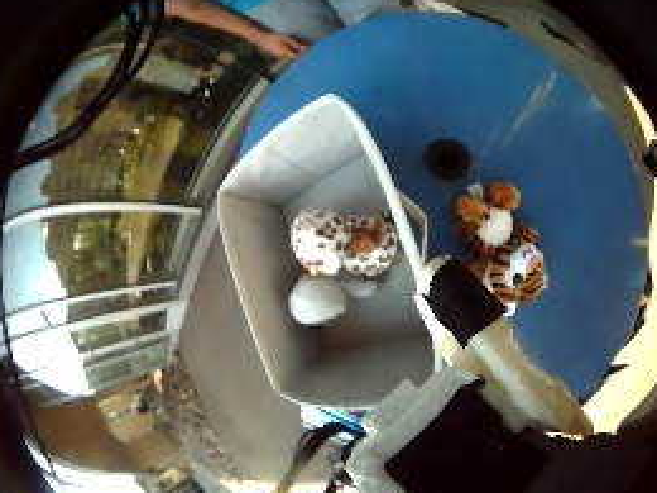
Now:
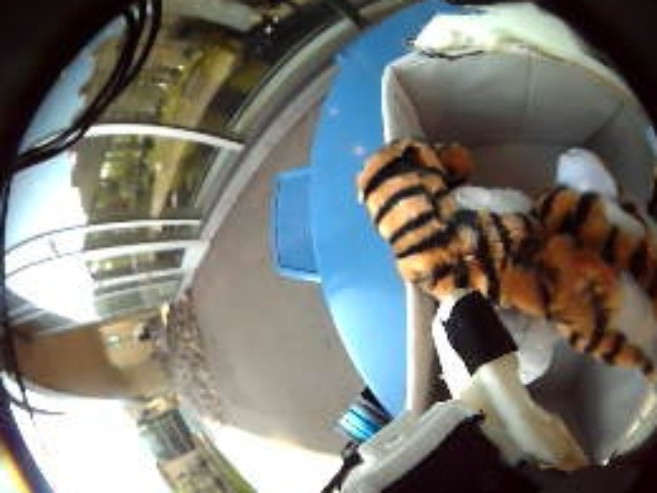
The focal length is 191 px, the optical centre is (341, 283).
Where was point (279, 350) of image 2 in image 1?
[270, 388]
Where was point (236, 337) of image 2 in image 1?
[229, 387]
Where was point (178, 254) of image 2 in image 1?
[160, 316]
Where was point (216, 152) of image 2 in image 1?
[178, 219]
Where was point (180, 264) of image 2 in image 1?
[164, 326]
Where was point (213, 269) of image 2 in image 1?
[196, 327]
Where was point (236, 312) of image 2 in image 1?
[224, 362]
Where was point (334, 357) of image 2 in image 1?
hidden
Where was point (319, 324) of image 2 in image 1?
hidden
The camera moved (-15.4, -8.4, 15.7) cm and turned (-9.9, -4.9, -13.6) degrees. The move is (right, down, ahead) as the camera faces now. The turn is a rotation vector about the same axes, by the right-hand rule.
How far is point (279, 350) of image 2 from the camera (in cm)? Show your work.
In image 1: (270, 388)
Lens distortion: too large to triangulate
Depth ~ 178.0 cm
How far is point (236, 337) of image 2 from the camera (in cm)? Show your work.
In image 1: (229, 387)
Lens distortion: too large to triangulate
Depth ~ 229.9 cm
